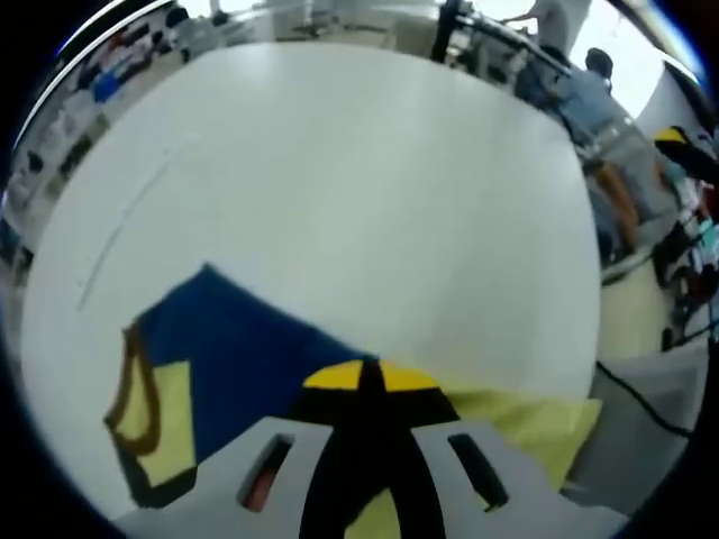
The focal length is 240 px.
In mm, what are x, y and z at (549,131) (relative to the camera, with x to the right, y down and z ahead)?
(349, -253, 308)

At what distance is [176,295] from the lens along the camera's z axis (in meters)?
0.146

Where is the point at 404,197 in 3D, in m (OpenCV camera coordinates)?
(0.032, -0.058, 0.202)

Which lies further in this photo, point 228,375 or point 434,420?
point 228,375

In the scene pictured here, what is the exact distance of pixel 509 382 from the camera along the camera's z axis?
14.4 centimetres

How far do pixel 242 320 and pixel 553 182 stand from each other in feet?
1.253

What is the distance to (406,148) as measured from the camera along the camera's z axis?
0.229 meters

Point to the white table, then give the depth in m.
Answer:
(371, 191), 0.202 m

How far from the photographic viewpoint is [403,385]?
82 millimetres

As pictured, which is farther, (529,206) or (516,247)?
(529,206)

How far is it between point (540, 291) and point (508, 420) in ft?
0.383

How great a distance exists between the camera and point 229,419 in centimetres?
11.5

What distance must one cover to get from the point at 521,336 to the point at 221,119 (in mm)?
432

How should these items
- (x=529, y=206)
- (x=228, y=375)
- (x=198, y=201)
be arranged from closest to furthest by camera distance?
(x=228, y=375) → (x=198, y=201) → (x=529, y=206)

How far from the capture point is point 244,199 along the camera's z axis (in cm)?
19.1

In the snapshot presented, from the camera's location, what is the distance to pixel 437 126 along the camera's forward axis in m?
0.253

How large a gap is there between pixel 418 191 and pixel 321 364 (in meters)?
0.162

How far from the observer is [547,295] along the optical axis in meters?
0.175

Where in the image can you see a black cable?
(640,400)
